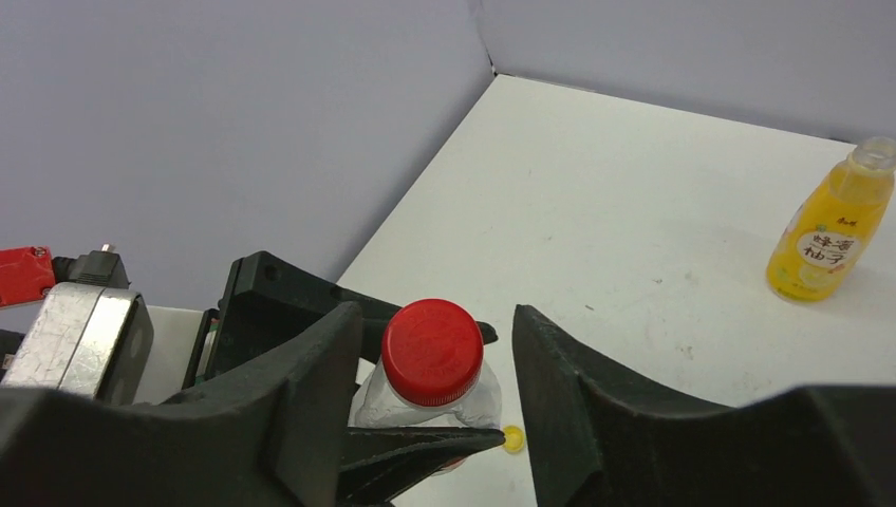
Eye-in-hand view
the depth move for the red cap at pixel column 433, row 337 to reach the labelled bottle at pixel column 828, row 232, relative to the camera, is farther
To reach the labelled bottle, the red cap at pixel column 433, row 337 would have to move horizontally in the image, toward the right.
In image terms, the vertical direction the red cap at pixel column 433, row 337 must move to reach the labelled bottle is up.
